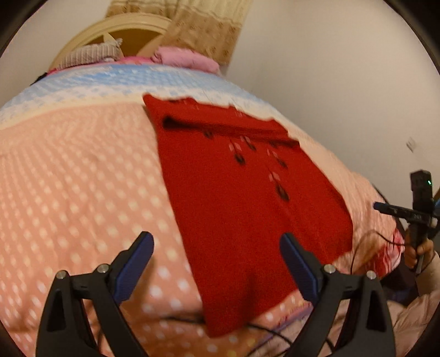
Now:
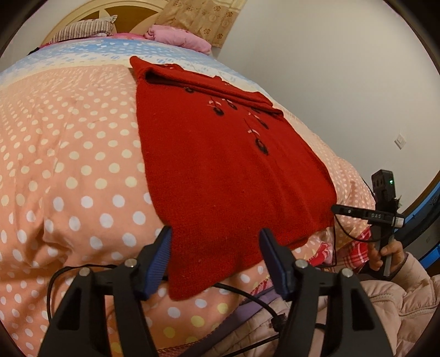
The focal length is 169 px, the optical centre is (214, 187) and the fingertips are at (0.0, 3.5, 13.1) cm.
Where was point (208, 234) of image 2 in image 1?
[239, 288]
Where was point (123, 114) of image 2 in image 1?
[149, 173]
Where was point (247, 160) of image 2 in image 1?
[271, 214]
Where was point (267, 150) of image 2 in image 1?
[287, 197]
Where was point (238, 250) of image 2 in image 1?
[264, 296]
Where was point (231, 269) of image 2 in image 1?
[259, 311]
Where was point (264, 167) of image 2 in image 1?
[286, 217]
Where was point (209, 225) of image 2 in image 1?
[239, 283]
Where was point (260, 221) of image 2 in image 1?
[283, 271]
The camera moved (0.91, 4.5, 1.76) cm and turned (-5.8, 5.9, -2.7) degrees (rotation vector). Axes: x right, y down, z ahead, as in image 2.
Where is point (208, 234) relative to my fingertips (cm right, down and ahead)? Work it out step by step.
Same point in image 1: (239, 288)
Lens distortion: too large to triangulate
Estimated depth ≈ 11.8 cm
Right of the camera = (x - centre x) × depth / focal length = (208 - 214) × 11.8 / 169 = -0.4 cm
Down from the camera = (y - centre y) × depth / focal length = (234 - 187) × 11.8 / 169 = 3.3 cm
From the fingertips = (right, down, depth) - fingertips = (-0.4, 3.3, 11.8) - (0.0, 3.5, 13.1) = (-0.4, -0.2, -1.3) cm
Is that point where the fingertips would close? yes
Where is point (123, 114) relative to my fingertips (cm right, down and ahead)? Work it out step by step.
Same point in image 1: (149, 173)
Lens distortion: too large to triangulate
Estimated depth ≈ 15.7 cm
Right of the camera ≈ -10.2 cm
Down from the camera ≈ -8.3 cm
From the fingertips = (right, down, depth) - fingertips = (-10.2, -8.3, 15.7) - (0.0, 3.5, 13.1) = (-10.2, -11.8, 2.6) cm
Is that point where the fingertips would close? no
